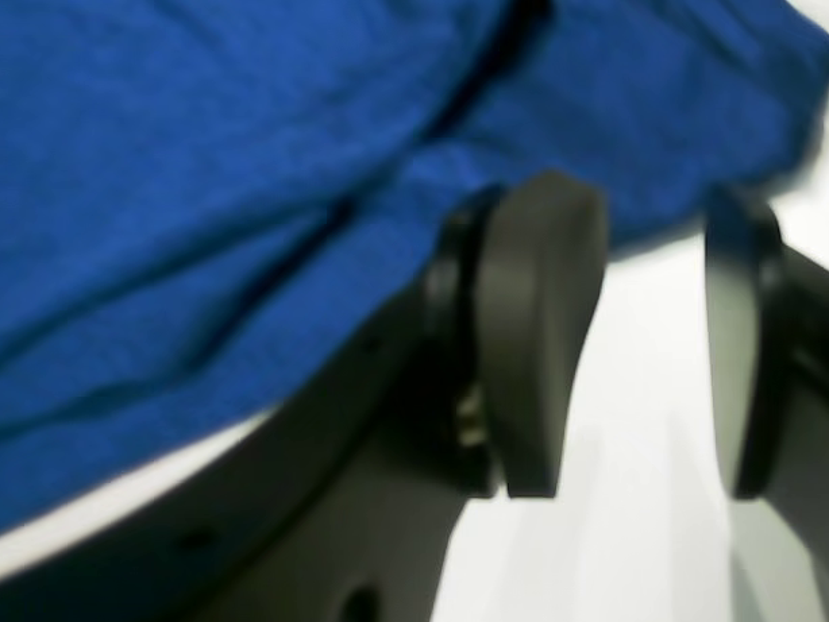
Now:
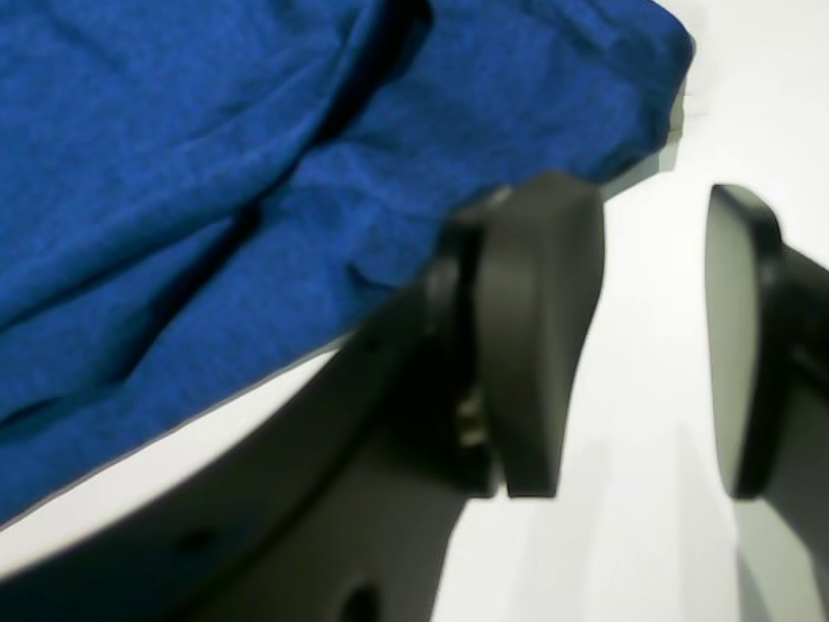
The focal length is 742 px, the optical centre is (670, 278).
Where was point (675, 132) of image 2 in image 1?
[817, 152]
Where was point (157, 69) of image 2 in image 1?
[256, 48]
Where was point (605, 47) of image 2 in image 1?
[747, 59]
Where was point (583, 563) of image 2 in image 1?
[697, 608]
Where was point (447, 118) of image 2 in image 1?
[569, 122]
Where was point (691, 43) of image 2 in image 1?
out of view
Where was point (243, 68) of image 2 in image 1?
[348, 54]
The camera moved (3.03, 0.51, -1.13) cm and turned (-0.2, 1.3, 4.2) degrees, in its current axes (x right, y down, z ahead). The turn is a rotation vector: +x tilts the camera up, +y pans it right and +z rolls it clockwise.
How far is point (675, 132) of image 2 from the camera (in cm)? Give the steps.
Match in image 1: (817, 152)
Lens distortion: small
With the camera's turn undone = (817, 152) rotated by (0.2, -1.3, -4.2) degrees = (790, 140)
Disparity in x = 790 - 675 = 115 px
Pixels from centre = 790 - 670 = 120 px
Depth = (focal length * move right - pixels from centre * move ahead) / disparity = (742 * 3.03 - 120 * (-1.13)) / 115 = (2248.26 - (-135.6)) / 115 = 2383.86 / 115 = 20.7 cm
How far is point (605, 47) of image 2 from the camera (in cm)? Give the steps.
Match in image 1: (747, 59)
Lens distortion: small
With the camera's turn undone = (747, 59) rotated by (0.2, -1.3, -4.2) degrees = (714, 52)
Disparity in x = 714 - 605 = 109 px
Pixels from centre = 714 - 670 = 44 px
Depth = (focal length * move right - pixels from centre * move ahead) / disparity = (742 * 3.03 - 44 * (-1.13)) / 109 = (2248.26 - (-49.72)) / 109 = 2297.98 / 109 = 21.1 cm
